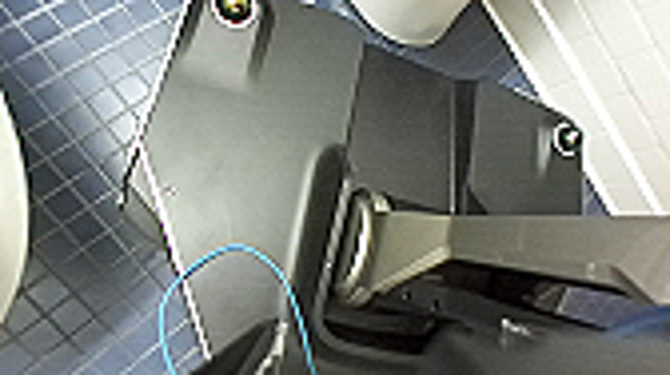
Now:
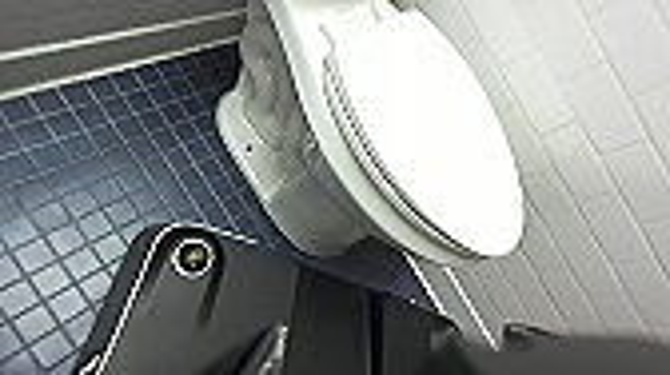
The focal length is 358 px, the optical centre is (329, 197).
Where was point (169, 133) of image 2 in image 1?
out of view
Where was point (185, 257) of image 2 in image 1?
[223, 1]
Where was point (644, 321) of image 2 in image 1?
out of view
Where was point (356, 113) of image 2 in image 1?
out of view
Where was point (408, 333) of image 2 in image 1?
[505, 122]
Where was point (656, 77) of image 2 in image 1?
out of view
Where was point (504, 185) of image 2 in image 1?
out of view
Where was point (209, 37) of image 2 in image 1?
out of view
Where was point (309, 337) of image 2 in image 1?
[379, 120]
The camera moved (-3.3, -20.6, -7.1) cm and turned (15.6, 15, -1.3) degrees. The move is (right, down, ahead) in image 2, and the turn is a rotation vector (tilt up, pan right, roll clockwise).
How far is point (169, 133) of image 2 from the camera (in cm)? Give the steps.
Match in image 1: out of view, so can't triangulate
Estimated depth ≈ 82.1 cm
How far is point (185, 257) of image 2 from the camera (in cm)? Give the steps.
Match in image 1: (223, 1)
Lens distortion: small
Corrected for the turn = (223, 1) rotated by (-15.6, -15, 1.3) degrees = (132, 96)
Disparity in y = 96 − 257 = -161 px
Pixels from centre = 96 − 197 = -101 px
Depth = (focal length × move down − pixels from centre × move ahead) ÷ disparity = (358 × (-20.6) − (-101) × (-7.1)) ÷ (-161) = (-7374.8 − 717.1) ÷ (-161) = -8091.9 ÷ (-161) = 50.3 cm
